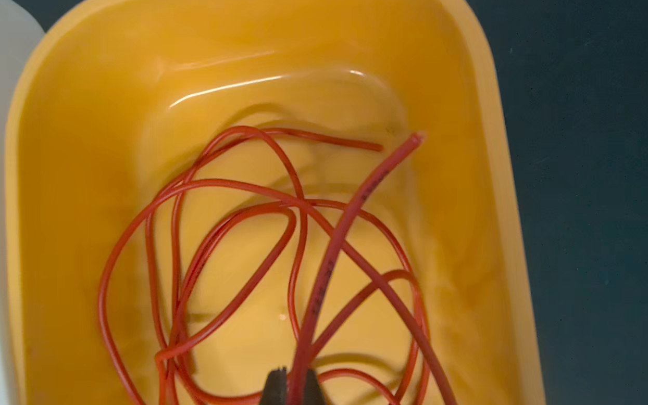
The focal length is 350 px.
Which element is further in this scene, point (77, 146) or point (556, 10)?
point (556, 10)

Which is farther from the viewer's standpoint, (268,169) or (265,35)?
(268,169)

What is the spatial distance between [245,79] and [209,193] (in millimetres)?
56

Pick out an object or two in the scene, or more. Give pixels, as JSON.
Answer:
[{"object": "red cable", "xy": [348, 212]}]

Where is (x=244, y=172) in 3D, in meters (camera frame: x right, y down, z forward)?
(-0.040, -0.014, 0.169)

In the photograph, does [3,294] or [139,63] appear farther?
[139,63]

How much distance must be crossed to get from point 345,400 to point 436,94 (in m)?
0.130

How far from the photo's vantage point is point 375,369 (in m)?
0.165

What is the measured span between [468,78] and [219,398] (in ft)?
0.541

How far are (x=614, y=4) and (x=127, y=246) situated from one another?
0.802 feet

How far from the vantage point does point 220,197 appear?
0.558 feet

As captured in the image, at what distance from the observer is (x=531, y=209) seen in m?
0.164

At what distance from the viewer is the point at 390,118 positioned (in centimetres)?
16.5

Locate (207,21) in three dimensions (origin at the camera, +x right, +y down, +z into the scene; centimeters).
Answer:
(-4.5, -6.5, 12.8)

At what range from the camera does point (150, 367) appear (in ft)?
0.543

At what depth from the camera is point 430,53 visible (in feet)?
0.407

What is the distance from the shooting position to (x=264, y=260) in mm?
165

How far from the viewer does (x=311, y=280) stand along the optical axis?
6.56 inches
